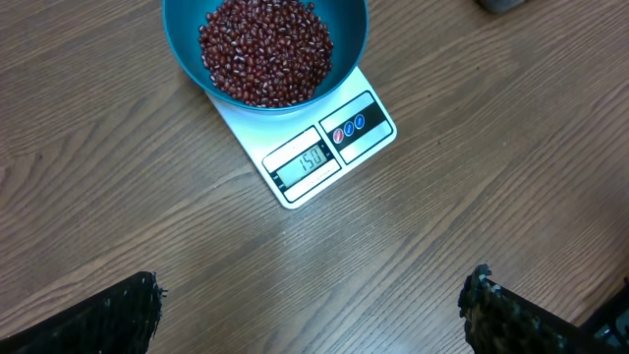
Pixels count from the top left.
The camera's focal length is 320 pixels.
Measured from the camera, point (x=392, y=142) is 369 millimeters away.
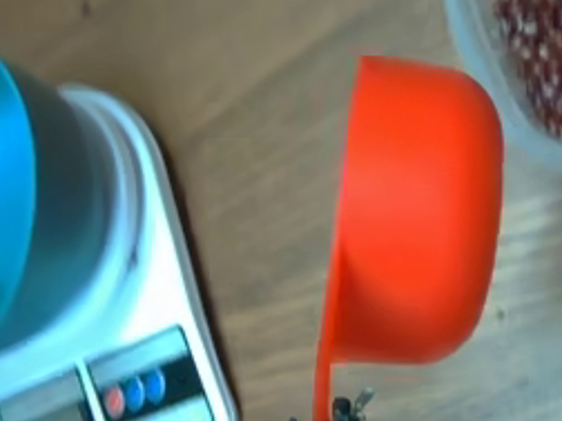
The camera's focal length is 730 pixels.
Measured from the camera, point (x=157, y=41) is 430 millimeters away.
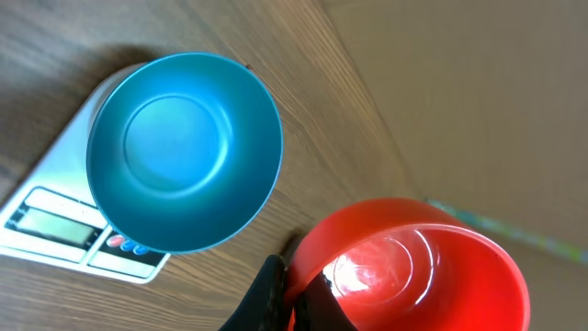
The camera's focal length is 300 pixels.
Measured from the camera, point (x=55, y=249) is 261 millimeters away.
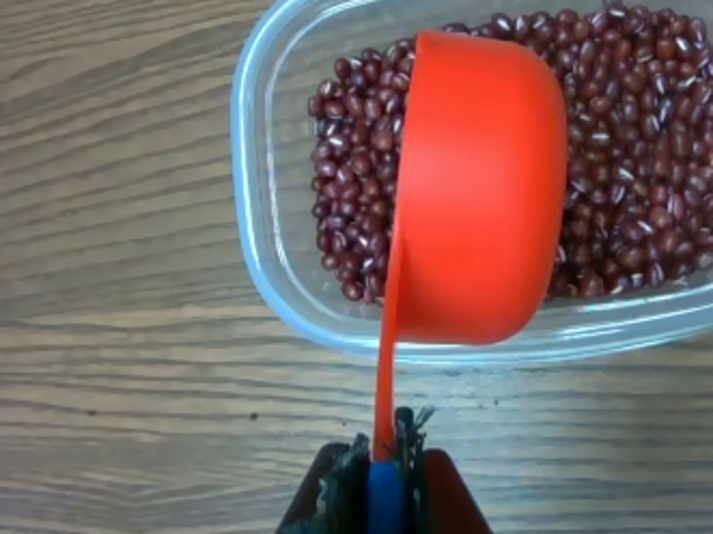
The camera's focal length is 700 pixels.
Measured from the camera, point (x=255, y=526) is 285 millimeters away.
